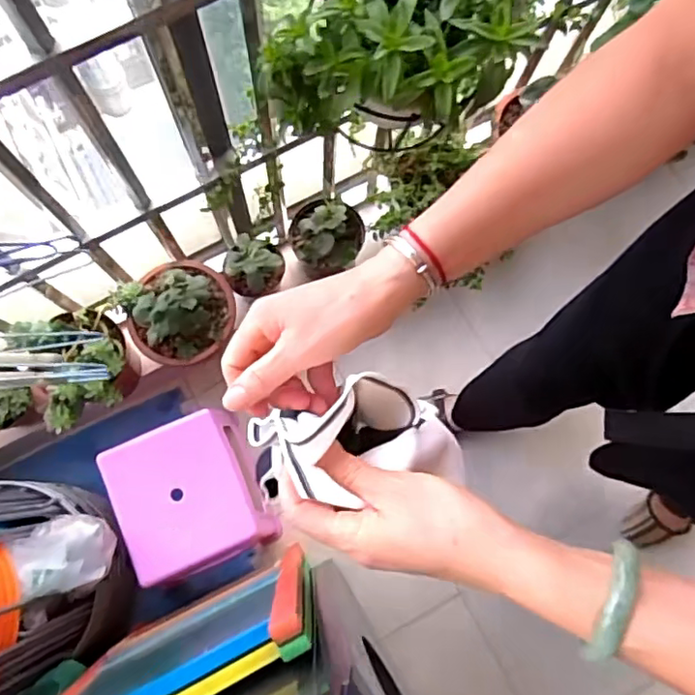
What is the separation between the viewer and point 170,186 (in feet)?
3.795

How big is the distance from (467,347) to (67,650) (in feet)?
2.953

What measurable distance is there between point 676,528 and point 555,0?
0.971 m

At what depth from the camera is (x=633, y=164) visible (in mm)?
372

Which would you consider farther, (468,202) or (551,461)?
(551,461)

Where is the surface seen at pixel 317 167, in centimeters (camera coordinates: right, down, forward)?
(-6.3, -35.3, 117.3)

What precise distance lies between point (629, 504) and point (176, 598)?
88.7 centimetres

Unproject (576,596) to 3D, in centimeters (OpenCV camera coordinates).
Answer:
(11.3, 12.4, 31.3)

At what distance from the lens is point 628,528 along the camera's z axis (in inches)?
48.33

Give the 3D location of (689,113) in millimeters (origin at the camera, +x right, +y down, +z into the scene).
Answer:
(190, -131, 350)

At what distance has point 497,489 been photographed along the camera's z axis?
124.8cm

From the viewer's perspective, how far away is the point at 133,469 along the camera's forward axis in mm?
1005

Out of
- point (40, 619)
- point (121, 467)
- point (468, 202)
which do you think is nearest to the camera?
point (468, 202)

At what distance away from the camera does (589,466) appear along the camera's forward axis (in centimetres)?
119.5

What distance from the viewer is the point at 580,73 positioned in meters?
0.362

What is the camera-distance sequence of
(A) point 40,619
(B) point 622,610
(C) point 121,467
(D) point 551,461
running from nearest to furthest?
(B) point 622,610 < (A) point 40,619 < (C) point 121,467 < (D) point 551,461

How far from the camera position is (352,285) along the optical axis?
0.368 metres

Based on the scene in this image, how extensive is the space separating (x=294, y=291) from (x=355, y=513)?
0.141m

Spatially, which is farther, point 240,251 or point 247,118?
point 240,251

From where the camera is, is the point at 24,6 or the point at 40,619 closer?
the point at 24,6

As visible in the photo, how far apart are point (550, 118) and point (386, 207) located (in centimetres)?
79.3

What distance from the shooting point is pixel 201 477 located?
1023 mm

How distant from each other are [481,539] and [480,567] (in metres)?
0.014
